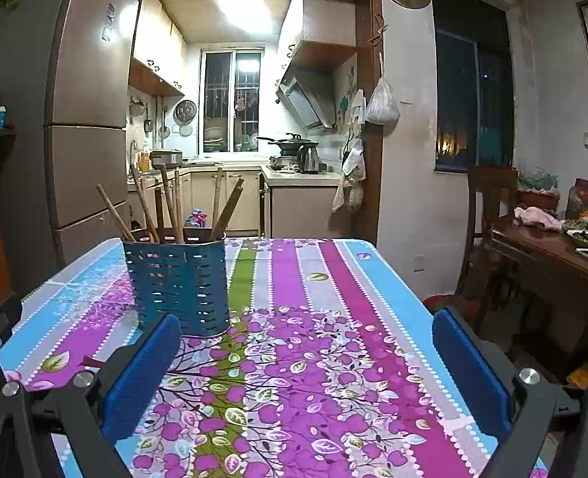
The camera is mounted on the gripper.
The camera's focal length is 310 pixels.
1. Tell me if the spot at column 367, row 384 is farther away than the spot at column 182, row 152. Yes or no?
no
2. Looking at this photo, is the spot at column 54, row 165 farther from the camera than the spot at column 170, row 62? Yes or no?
no
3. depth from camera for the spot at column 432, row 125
155cm
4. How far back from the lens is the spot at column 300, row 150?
219cm
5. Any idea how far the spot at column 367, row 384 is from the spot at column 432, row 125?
164cm
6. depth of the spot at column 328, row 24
155cm
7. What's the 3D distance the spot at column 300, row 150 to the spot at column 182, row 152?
184cm
